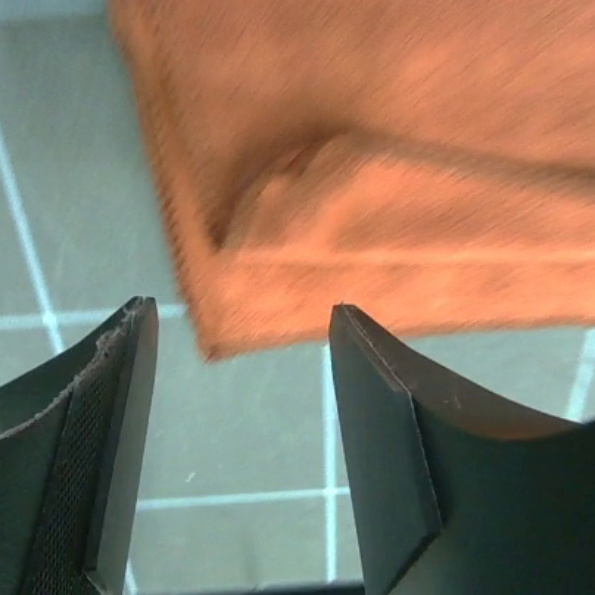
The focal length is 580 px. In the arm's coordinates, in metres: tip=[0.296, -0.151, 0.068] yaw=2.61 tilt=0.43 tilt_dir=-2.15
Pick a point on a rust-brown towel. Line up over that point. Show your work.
Rust-brown towel: pixel (433, 108)
Going straight down, the gripper lands at: (241, 239)
Error right in the image ≈ 0.059 m
Error up in the image ≈ 0.042 m
Image right, in the arm's axes = (cos(yaw), sin(yaw)) = (cos(2.61), sin(2.61)) = (-0.862, 0.507)
Image up, in the arm's axes = (-sin(yaw), cos(yaw)) = (-0.507, -0.862)
Move = error right * image right + error up * image up = 0.059 * (-0.862, 0.507) + 0.042 * (-0.507, -0.862) = (-0.072, -0.006) m
Goal = tip + move = (0.296, -0.151) + (-0.072, -0.006) = (0.224, -0.157) m
Length of the move = sqrt((-0.072)^2 + (-0.006)^2) = 0.072 m
Lined up to begin with (within 0.02 m)? 0.072 >= 0.02, so no
